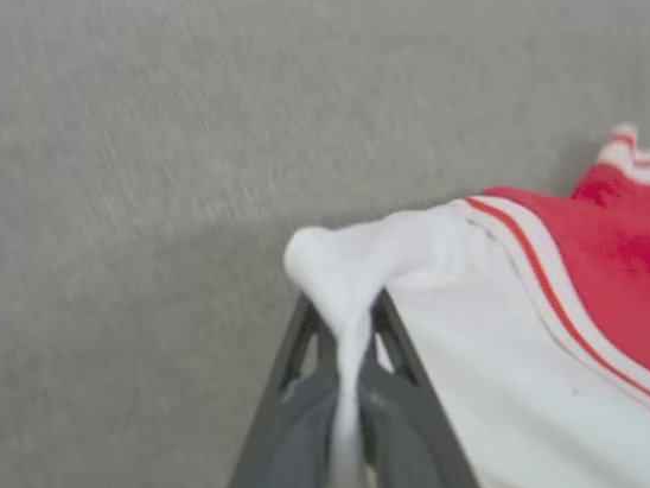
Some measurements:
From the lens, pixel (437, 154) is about 8 inches away.
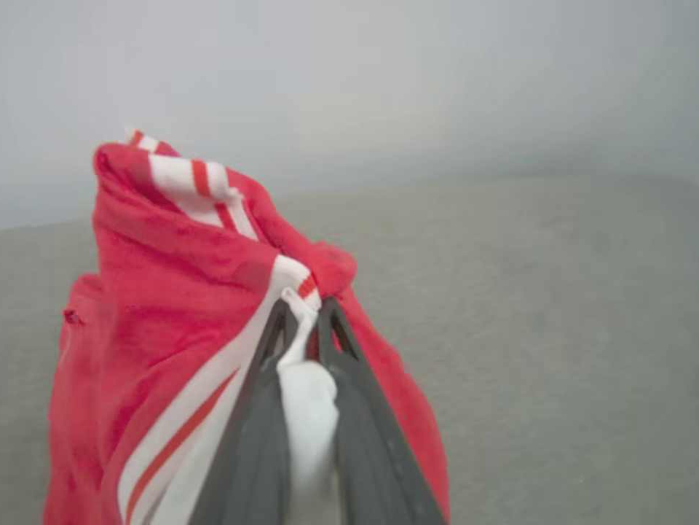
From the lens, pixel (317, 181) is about 20 inches away.
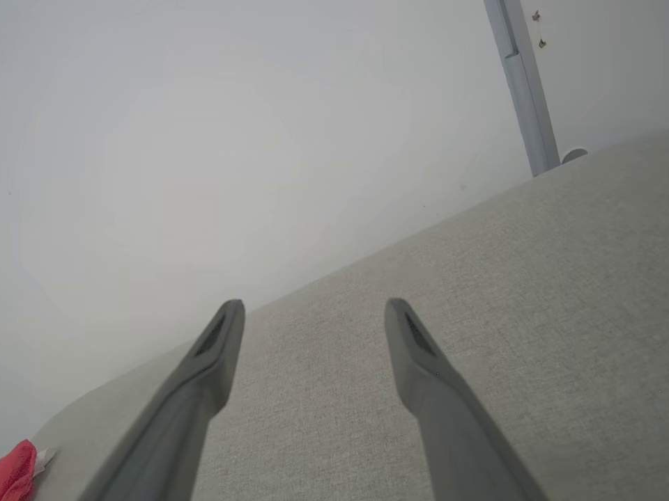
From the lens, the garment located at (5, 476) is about 15 inches away.
